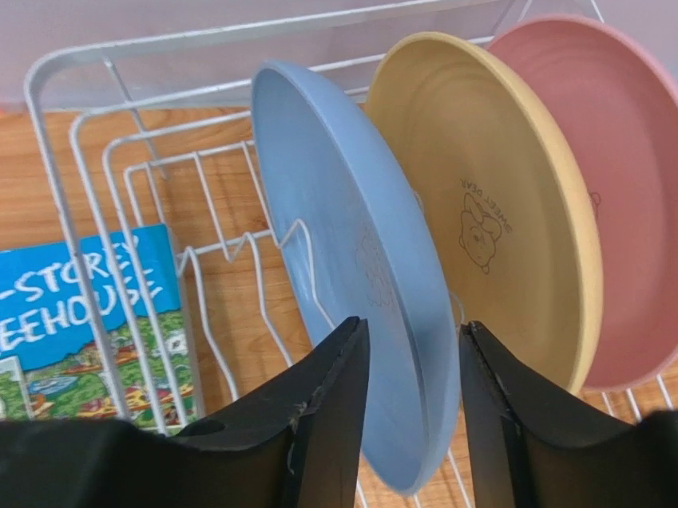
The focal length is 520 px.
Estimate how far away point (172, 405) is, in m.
0.28
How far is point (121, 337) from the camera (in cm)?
28.6
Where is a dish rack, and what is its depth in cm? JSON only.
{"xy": [182, 151], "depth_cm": 34.1}
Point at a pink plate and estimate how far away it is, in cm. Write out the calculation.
Pixel: (615, 100)
Edges: (577, 18), (674, 360)
Size in pixels = sqrt((674 - 577)**2 + (360 - 18)**2) = 355 px
Real size ~ 16.7 cm
Distance = focal length * real size / size in pixels = 520 * 16.7 / 355 = 24.5 cm
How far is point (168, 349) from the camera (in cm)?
28.8
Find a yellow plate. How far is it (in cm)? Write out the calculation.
Pixel: (462, 120)
Edges: (422, 33), (584, 377)
Size in pixels = sqrt((584 - 422)**2 + (377 - 33)**2) = 380 px
Real size ~ 15.4 cm
Distance = focal length * real size / size in pixels = 520 * 15.4 / 380 = 21.1 cm
